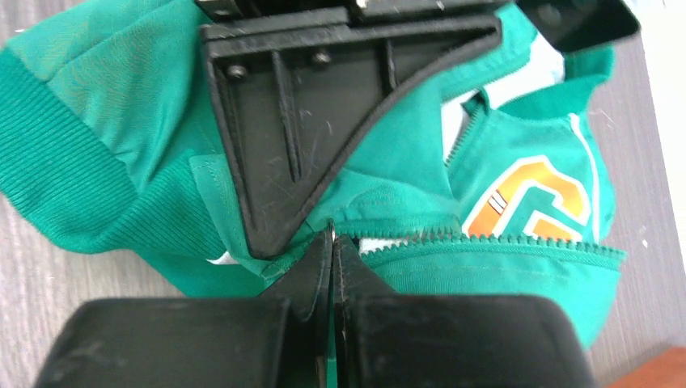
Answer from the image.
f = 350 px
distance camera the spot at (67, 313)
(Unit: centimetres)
approximately 14.9 cm
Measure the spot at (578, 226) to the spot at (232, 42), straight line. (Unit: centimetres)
approximately 24.1 cm
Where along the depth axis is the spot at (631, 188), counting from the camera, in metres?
approximately 0.425 m
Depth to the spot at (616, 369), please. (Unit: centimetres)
approximately 36.3 cm
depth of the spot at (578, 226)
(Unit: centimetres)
approximately 23.4 cm
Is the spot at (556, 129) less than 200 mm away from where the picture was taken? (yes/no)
no
